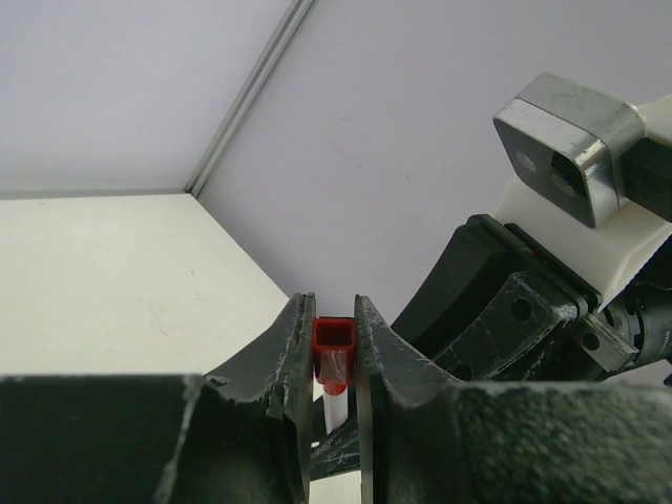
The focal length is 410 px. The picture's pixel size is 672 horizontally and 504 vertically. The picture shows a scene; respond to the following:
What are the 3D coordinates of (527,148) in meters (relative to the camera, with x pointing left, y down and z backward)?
(-0.065, -0.036, -0.138)

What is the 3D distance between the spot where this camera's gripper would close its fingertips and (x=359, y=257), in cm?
63.8

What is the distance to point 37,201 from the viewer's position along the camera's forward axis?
1.959 ft

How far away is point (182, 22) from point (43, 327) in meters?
0.47

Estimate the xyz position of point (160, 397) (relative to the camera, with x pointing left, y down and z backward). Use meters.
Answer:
(0.014, 0.011, -0.033)

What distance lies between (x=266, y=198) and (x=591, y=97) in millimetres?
776

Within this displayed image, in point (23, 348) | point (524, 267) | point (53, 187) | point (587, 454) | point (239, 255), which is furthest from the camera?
point (239, 255)

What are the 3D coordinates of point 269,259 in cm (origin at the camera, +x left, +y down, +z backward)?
(14.2, 0.8, -87.2)

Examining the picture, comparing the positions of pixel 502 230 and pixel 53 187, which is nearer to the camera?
pixel 502 230

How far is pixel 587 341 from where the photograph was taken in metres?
0.14

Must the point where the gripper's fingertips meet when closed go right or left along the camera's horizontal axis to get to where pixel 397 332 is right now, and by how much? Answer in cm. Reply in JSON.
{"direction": "right", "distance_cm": 2.6}

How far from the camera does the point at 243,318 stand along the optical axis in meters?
0.69

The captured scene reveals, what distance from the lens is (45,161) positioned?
0.61 m

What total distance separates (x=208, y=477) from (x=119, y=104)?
0.73m

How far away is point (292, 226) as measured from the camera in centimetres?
84.4

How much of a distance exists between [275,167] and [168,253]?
28.3 centimetres

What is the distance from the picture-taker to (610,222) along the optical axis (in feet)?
0.45

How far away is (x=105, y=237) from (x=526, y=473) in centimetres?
70.6

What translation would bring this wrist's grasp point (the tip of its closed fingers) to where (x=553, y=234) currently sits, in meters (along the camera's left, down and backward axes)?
(-0.081, -0.026, -0.004)

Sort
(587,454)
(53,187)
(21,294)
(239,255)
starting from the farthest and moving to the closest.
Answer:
(239,255) > (53,187) > (21,294) > (587,454)

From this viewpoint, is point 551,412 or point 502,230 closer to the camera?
point 551,412

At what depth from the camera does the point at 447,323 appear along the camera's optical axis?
0.17 meters

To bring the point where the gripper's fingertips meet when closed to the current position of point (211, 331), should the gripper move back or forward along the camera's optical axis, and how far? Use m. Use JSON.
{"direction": "forward", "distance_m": 0.476}

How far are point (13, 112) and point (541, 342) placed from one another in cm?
66.4

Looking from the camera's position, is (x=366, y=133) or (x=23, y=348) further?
(x=366, y=133)

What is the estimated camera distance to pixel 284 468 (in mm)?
73

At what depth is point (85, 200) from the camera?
66.2cm
